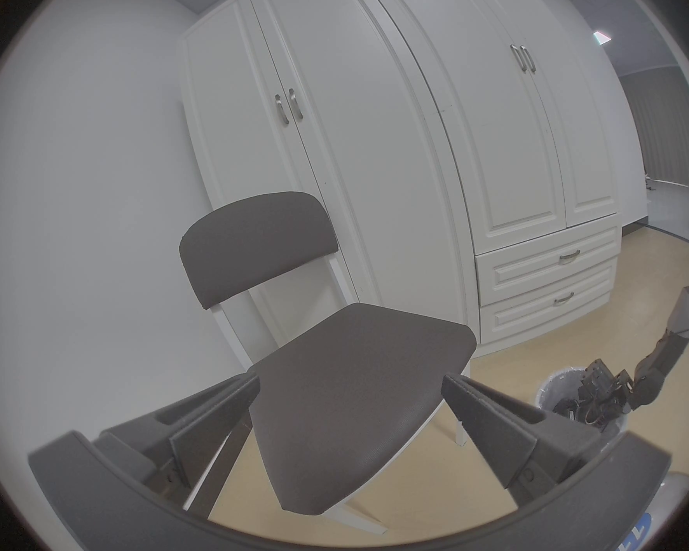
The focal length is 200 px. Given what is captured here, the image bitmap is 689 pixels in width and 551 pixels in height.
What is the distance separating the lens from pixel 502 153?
1.446ft

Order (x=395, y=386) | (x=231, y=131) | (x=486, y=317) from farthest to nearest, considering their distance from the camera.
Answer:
1. (x=486, y=317)
2. (x=231, y=131)
3. (x=395, y=386)

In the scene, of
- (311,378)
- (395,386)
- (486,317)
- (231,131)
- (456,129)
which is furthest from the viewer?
(486,317)

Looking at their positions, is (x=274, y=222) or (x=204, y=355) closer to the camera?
(x=274, y=222)

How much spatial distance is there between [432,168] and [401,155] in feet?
0.311

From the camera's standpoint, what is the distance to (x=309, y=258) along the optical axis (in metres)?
0.530

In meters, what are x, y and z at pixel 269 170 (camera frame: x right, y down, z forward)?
(-0.234, -0.328, 0.564)

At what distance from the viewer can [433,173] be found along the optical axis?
50.3cm

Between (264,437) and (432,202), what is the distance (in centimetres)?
65.3

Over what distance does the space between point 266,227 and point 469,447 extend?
2.721ft

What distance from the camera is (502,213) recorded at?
1.646 ft

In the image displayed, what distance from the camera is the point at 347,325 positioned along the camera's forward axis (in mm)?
473

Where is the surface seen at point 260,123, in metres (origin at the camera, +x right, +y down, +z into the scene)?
(-0.265, -0.475, 0.514)

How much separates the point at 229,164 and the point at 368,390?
75.0 cm

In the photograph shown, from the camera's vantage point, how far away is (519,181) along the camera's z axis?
45.7 cm

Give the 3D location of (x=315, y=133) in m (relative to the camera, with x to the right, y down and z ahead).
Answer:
(-0.085, -0.410, 0.510)

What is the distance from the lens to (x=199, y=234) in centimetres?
38.9

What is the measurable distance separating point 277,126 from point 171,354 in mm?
822

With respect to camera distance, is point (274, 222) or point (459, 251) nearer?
point (274, 222)

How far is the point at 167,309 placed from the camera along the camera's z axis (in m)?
0.571

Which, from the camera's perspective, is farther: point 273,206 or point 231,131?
point 231,131

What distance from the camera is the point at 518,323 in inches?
24.15

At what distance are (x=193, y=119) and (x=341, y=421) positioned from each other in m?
1.002
